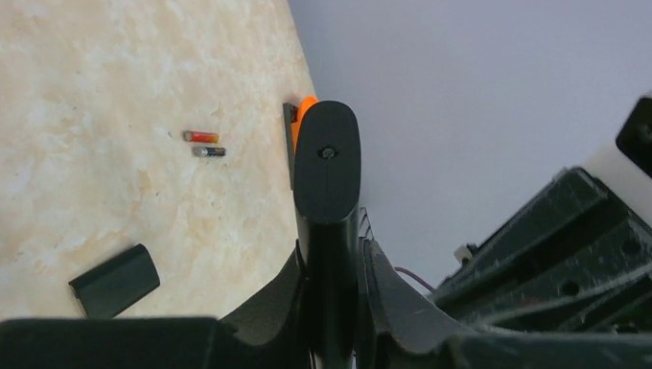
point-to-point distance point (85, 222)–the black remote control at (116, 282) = 49 mm.
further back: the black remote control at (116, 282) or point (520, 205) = Point (520, 205).
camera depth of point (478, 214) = 790 mm.
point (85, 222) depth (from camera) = 301 mm.
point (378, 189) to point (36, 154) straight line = 633 mm.
